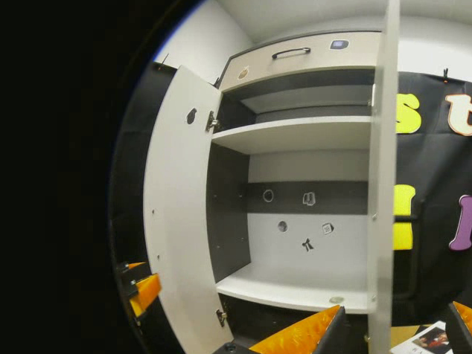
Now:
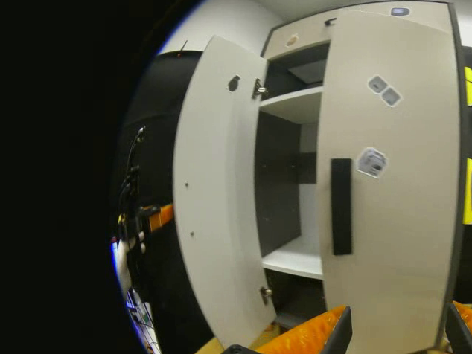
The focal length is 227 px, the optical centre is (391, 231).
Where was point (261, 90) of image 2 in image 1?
[214, 122]
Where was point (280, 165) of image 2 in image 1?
[229, 195]
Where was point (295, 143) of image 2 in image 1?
[244, 173]
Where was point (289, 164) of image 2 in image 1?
[238, 194]
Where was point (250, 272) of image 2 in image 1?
[207, 296]
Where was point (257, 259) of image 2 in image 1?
[212, 284]
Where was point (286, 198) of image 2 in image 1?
[236, 226]
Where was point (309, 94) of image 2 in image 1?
[258, 128]
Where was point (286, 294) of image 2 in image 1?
[241, 318]
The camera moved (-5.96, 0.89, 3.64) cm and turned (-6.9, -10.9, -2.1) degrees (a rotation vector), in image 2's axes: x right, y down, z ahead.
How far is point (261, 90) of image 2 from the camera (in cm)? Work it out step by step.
Same point in image 1: (214, 122)
Lens distortion: too large to triangulate
Estimated depth ≈ 39.8 cm
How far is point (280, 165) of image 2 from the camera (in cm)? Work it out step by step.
Same point in image 1: (229, 195)
Lens distortion: too large to triangulate
Estimated depth ≈ 61.6 cm
